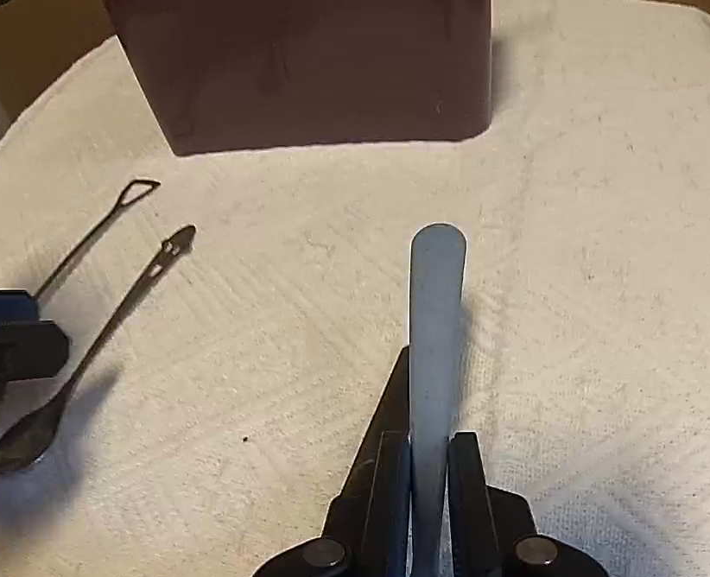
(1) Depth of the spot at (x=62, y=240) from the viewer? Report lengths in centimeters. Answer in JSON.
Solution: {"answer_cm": 26.0}
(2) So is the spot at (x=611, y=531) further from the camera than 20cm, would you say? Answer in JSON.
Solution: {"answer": false}
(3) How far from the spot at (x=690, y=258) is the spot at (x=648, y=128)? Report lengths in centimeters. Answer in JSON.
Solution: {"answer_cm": 8.8}
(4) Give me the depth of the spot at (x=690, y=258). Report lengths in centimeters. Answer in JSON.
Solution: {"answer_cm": 17.1}
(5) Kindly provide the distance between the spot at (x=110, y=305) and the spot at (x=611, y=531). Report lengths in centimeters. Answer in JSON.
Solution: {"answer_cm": 21.0}
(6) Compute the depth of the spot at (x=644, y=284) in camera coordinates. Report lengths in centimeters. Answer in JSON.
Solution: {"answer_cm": 16.8}
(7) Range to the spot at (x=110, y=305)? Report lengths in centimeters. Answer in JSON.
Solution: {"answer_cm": 21.8}
